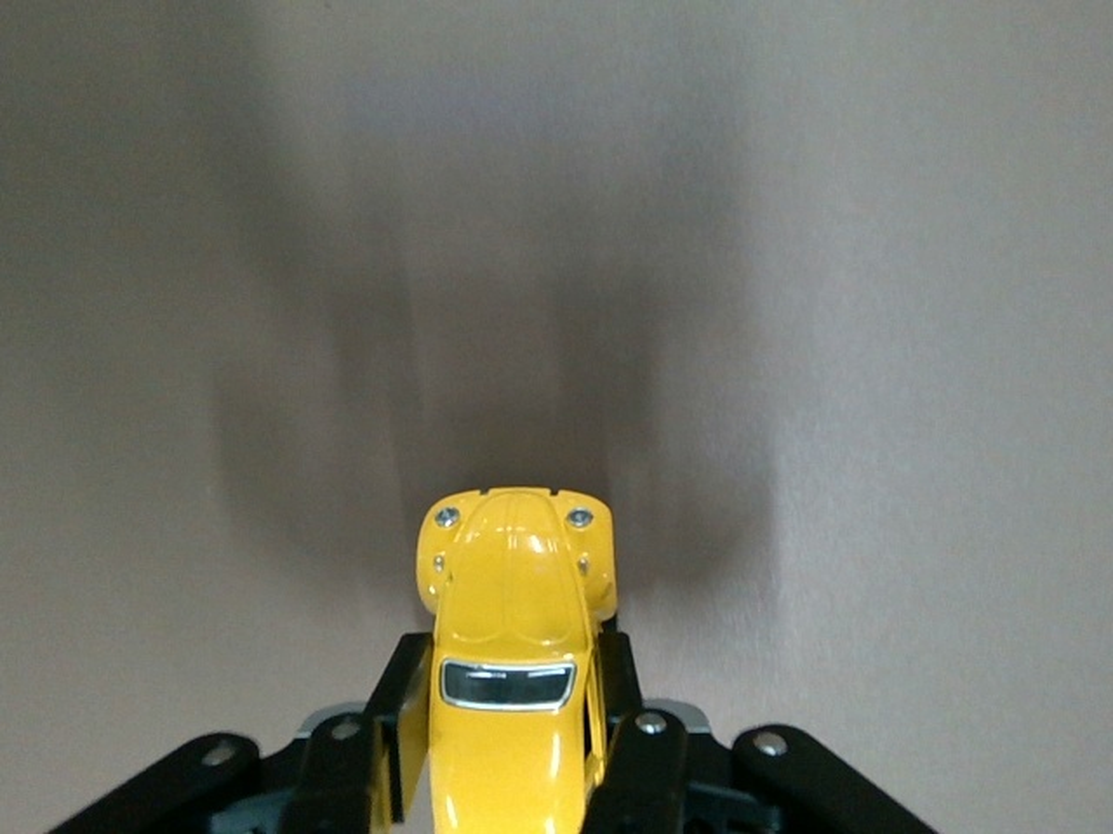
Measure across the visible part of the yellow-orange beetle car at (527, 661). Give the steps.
Actual size ≈ 3.2 cm
Edges: (433, 661), (597, 661)
Size in the image = 597 - 433 = 164 px
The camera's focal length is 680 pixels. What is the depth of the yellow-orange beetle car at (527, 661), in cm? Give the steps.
Depth = focal length × actual size / size in the image = 680 × 3.2 / 164 = 13.3 cm
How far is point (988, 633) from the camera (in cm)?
16.1
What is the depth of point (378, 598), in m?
0.178
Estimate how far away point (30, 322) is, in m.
0.178
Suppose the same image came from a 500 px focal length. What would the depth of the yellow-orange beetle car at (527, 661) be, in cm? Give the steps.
Depth = focal length × actual size / size in the image = 500 × 3.2 / 164 = 9.8 cm
